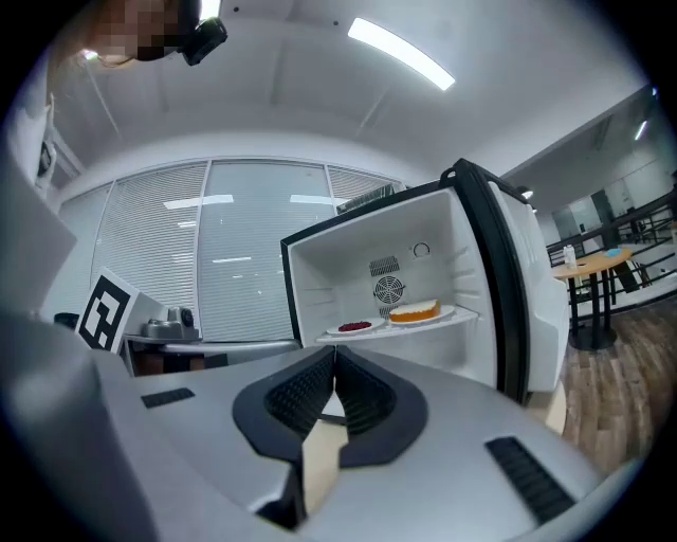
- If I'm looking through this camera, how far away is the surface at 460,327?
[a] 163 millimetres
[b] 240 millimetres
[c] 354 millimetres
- c
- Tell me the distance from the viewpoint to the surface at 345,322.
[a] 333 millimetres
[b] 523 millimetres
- b
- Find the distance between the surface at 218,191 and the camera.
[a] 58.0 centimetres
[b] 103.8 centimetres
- b
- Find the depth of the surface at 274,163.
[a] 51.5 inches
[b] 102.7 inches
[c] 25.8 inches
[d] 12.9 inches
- a
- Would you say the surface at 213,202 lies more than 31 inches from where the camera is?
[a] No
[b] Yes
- b
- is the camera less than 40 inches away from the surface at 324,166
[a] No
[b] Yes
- a
